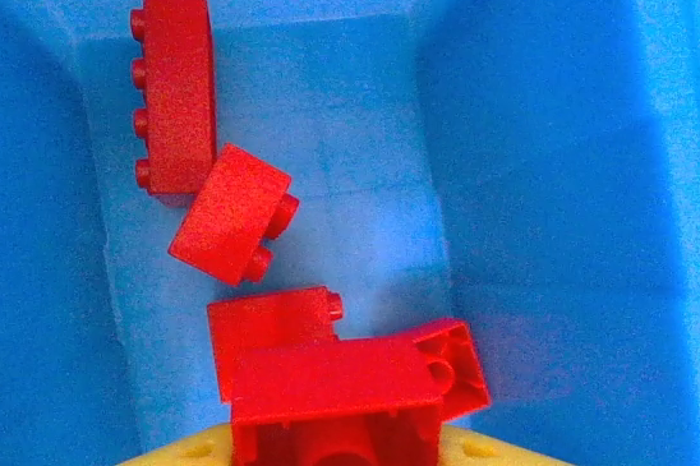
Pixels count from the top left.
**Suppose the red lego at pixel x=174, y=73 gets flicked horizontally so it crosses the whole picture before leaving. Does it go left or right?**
right

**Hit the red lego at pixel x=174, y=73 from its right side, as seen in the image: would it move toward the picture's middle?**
no

